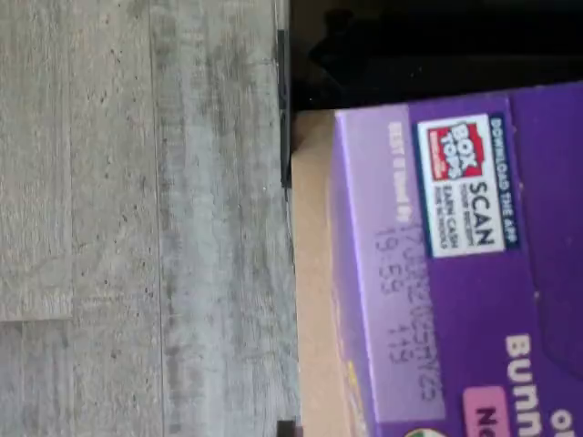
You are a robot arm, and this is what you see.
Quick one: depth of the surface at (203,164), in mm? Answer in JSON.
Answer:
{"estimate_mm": 377}
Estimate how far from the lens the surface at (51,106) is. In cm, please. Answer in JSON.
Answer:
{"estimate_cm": 37.5}
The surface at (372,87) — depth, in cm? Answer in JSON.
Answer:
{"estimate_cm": 27.1}
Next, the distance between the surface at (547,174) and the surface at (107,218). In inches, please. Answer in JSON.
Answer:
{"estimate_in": 12.6}
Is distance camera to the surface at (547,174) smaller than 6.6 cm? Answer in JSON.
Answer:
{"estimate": false}
